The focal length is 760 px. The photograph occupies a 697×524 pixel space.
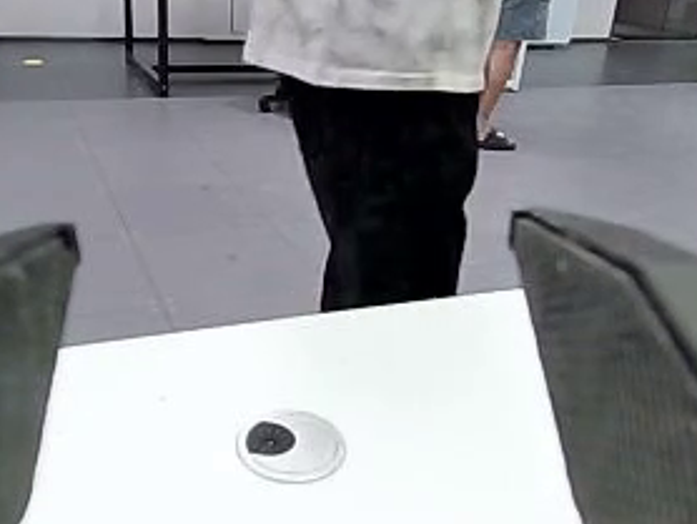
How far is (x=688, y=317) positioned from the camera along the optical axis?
0.07 meters

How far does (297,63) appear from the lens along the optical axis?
0.90 meters

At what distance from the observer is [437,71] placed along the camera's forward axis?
894mm

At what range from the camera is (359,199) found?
0.96 m

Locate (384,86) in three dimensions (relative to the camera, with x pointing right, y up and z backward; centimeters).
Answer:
(4.2, 20.5, -88.0)

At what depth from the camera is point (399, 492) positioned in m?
0.44

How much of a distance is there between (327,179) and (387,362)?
1.518ft

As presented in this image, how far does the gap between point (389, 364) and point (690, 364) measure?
0.49 m

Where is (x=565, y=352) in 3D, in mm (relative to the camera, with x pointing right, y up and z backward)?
(23, -10, -88)

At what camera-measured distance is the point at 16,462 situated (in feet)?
0.26

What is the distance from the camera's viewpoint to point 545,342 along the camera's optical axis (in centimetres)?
9.4

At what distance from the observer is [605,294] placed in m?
0.08

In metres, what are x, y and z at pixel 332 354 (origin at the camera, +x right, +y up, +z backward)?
(-0.013, -0.066, -0.552)

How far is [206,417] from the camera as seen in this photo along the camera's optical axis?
464 mm
